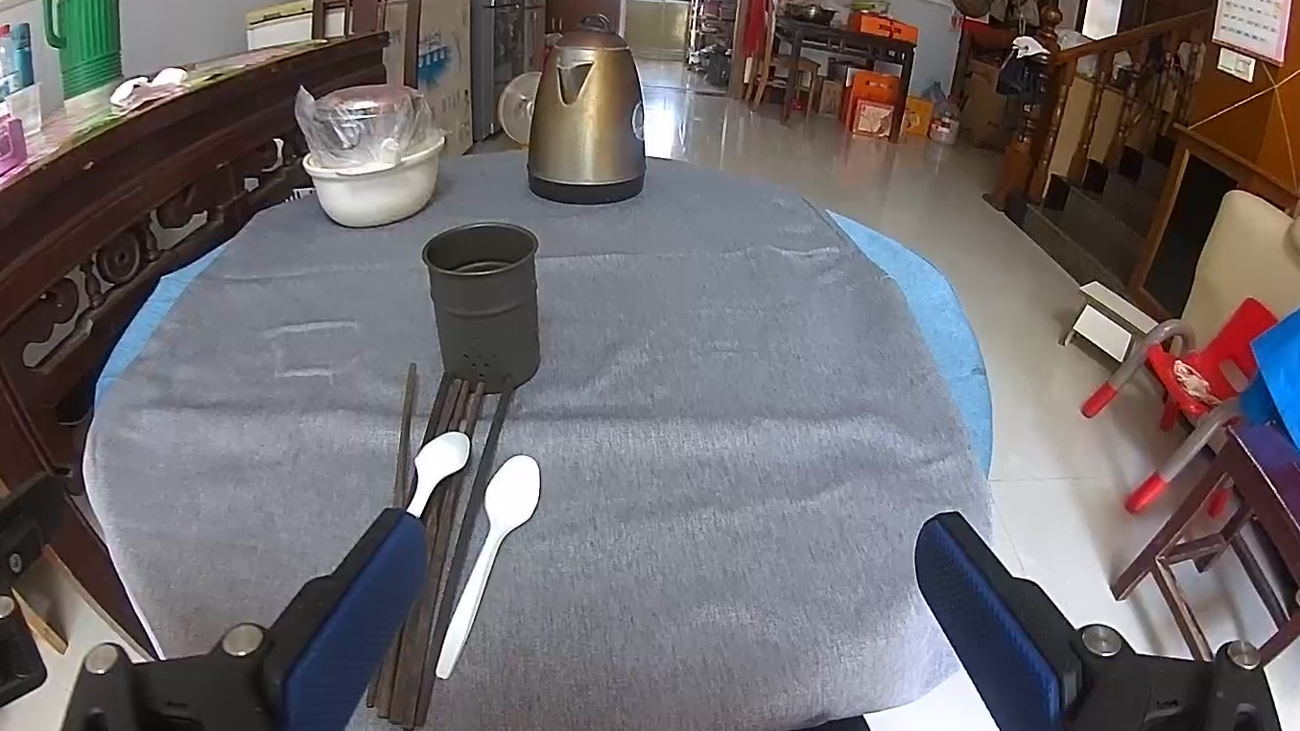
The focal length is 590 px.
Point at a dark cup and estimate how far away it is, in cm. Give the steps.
Position in the image: (478, 265)
Endpoints: (479, 223), (482, 381)
Apparent span = sqrt((482 - 479)**2 + (381 - 223)**2) = 158 px
True span ~ 10.7 cm
Depth = focal length * true span / apparent span = 590 * 10.7 / 158 = 40.0 cm
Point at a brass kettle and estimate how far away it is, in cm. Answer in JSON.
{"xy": [590, 122], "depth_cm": 66.1}
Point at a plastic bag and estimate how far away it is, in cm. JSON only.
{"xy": [366, 126], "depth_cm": 57.1}
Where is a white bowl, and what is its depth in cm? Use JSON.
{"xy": [361, 200], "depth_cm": 59.5}
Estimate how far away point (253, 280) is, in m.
0.478
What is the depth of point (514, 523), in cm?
30.0
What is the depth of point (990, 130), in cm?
389.8
